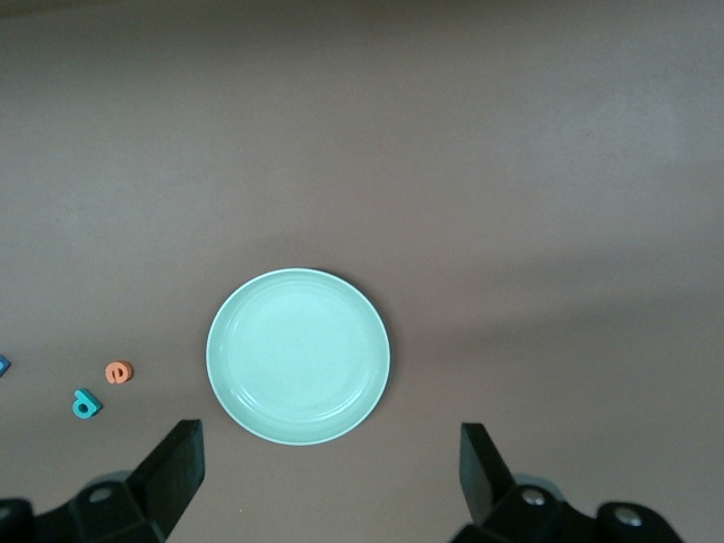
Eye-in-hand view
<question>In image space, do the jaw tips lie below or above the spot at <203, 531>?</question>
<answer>above</answer>
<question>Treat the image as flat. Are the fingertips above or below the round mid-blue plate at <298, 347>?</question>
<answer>below</answer>
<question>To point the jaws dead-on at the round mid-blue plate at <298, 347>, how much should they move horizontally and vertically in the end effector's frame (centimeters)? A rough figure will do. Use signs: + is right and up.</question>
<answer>(-6, -6)</answer>
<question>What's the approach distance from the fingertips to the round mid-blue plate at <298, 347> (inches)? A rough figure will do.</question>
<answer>13</answer>
